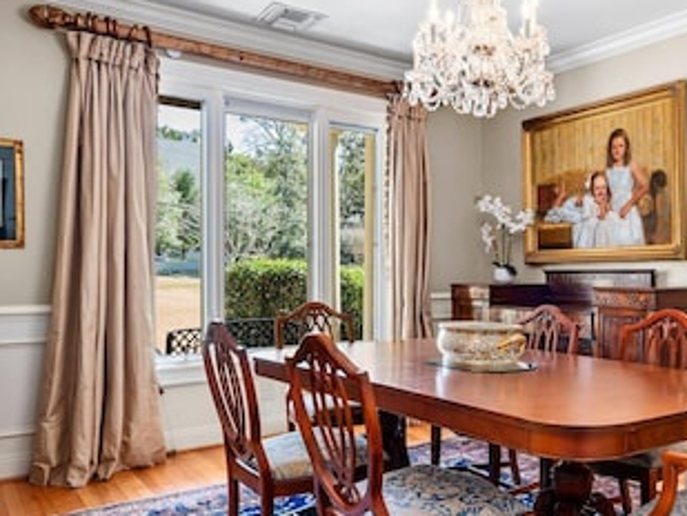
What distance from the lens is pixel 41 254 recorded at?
420 centimetres

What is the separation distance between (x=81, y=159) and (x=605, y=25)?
3141 mm

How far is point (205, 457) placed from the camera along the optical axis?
4.42 m

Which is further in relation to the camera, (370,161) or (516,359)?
(370,161)

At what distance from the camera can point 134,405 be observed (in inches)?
165

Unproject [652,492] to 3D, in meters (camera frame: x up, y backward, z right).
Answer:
(-0.79, -2.23, 1.04)

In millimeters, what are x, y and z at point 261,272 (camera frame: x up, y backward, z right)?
(-97, -4888, -505)

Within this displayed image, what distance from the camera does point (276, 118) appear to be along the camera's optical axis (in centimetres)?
500

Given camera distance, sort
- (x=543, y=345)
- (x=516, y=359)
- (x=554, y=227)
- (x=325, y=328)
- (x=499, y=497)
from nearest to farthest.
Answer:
(x=499, y=497), (x=516, y=359), (x=543, y=345), (x=325, y=328), (x=554, y=227)

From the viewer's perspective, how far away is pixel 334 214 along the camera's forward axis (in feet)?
16.9

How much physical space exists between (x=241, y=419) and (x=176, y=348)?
2.25 m

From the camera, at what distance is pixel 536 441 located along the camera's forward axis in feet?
5.23

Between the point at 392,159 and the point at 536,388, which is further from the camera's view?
the point at 392,159

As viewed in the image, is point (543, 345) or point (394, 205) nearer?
point (543, 345)

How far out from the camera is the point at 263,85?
487 cm

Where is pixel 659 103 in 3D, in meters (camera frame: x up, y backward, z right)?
(0.97, -4.13, 1.95)

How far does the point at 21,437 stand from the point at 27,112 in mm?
1711

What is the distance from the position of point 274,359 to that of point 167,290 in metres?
2.09

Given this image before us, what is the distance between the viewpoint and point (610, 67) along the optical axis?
4.54 meters

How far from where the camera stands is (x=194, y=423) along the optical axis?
4.61 m

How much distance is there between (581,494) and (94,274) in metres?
3.01

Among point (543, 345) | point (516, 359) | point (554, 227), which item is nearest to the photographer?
point (516, 359)

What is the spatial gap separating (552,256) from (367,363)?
8.72 ft
